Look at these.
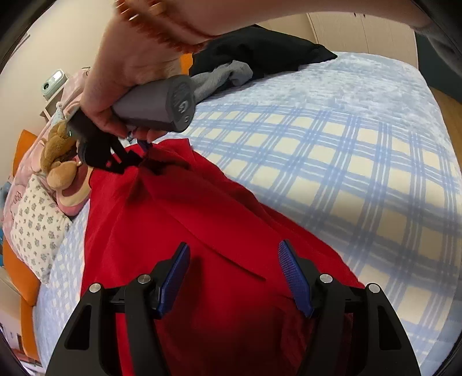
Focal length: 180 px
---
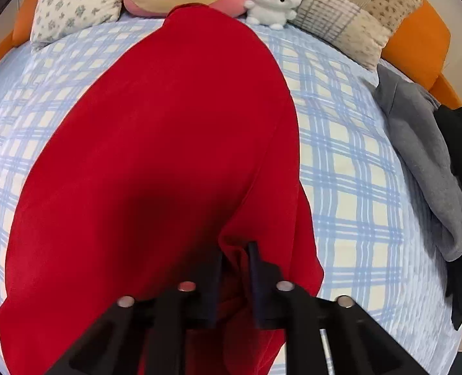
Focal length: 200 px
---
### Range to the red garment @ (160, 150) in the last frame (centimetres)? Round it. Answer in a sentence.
The red garment @ (160, 150) in the last frame sits 15cm from the camera.

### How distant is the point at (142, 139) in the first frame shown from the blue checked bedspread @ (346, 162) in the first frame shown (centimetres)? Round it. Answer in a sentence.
The distance from the blue checked bedspread @ (346, 162) in the first frame shown to the point at (142, 139) in the first frame shown is 21cm.

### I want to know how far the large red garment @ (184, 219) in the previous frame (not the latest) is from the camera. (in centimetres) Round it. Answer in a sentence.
The distance from the camera to the large red garment @ (184, 219) in the previous frame (not the latest) is 15cm.

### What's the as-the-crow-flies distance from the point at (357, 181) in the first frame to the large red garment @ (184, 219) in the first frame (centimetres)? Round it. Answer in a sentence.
Between the point at (357, 181) in the first frame and the large red garment @ (184, 219) in the first frame, the distance is 17cm.

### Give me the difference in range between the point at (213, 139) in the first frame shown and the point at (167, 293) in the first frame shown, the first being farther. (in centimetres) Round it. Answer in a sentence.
Along the viewing axis, the point at (213, 139) in the first frame shown lies beyond the point at (167, 293) in the first frame shown by 22cm.

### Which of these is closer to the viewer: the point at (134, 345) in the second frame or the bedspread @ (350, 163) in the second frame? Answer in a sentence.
Looking at the point at (134, 345) in the second frame and the bedspread @ (350, 163) in the second frame, the camera sits closer to the point at (134, 345) in the second frame.

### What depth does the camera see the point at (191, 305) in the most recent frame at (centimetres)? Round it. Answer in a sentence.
The camera depth at the point at (191, 305) in the most recent frame is 7cm.

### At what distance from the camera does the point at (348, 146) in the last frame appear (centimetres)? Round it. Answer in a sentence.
From the lens, the point at (348, 146) in the last frame is about 21cm away.

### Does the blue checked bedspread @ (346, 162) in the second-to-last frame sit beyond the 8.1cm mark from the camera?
Yes.

